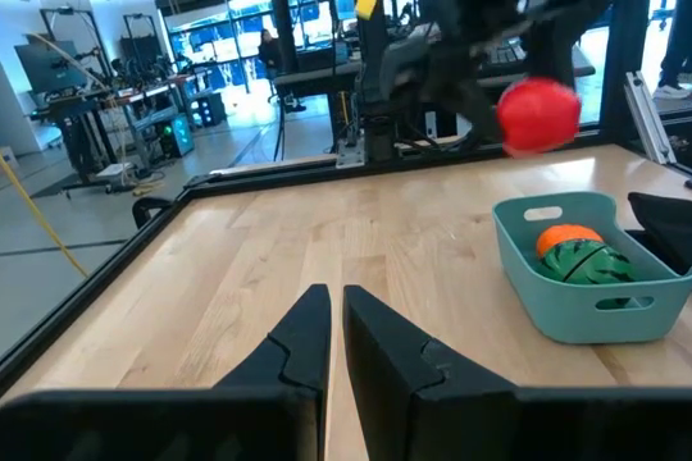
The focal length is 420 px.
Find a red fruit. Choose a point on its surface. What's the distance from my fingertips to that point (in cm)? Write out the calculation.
Where the fingertips would meet: at (339, 307), depth ≈ 11.0 cm
Red fruit: at (541, 104), depth ≈ 30.3 cm
Forward = object depth - fingertip depth = 30.3 - 11.0 = 19.3 cm
Right of the fingertips ≈ 16.7 cm
Down from the fingertips ≈ -11.5 cm
Straight-line distance = √(forward² + right² + down²) = √(19.3² + 16.7² + (-11.5)²) = 28.0 cm
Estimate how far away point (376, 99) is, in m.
0.668
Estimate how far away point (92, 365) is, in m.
0.394
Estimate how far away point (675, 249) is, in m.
0.348
